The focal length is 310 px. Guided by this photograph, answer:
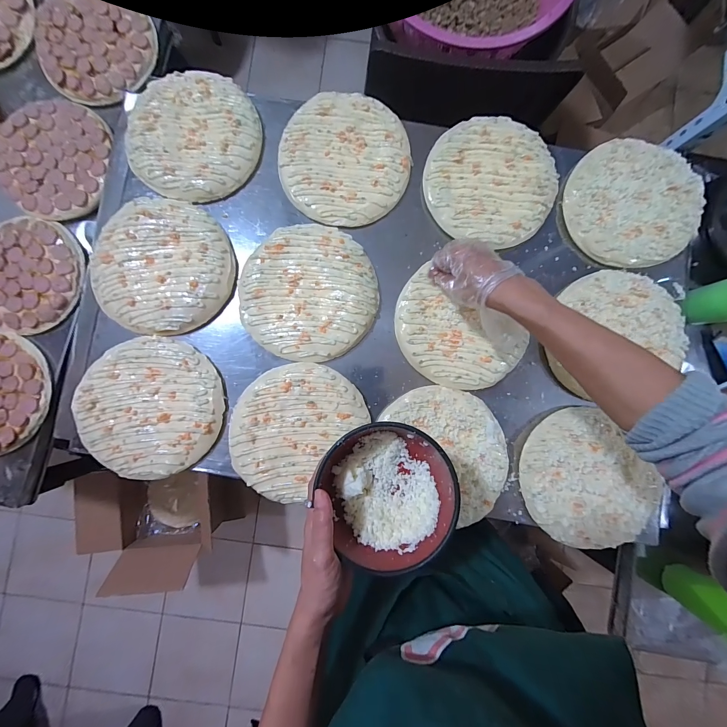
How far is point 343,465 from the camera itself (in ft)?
1.17

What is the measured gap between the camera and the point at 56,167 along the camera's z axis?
53.4 cm

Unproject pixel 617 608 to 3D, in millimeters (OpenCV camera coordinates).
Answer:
(448, 432, 550)

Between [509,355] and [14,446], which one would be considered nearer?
[509,355]

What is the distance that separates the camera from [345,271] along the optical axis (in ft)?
1.55

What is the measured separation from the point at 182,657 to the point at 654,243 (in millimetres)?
1929

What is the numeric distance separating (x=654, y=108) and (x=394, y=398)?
187.5 centimetres

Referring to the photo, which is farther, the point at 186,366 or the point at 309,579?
the point at 186,366

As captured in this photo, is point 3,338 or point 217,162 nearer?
point 217,162

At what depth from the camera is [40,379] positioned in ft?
1.69

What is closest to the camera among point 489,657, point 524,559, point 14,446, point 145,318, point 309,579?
point 489,657

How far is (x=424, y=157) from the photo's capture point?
0.49 metres

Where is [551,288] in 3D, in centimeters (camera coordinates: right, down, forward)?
(30.4, -12.1, 50.6)

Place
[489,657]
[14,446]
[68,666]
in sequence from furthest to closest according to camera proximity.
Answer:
[68,666] → [14,446] → [489,657]

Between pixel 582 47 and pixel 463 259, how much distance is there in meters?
1.46

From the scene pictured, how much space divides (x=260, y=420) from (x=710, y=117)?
0.91 metres

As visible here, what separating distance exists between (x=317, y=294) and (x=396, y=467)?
274mm

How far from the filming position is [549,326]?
1.010ft

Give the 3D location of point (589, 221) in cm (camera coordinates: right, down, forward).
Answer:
(34.8, -21.8, 48.1)

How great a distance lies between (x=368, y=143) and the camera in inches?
19.05

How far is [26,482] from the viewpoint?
52.8cm

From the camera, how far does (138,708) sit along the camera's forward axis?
1.20m

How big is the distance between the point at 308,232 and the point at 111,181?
1.110ft
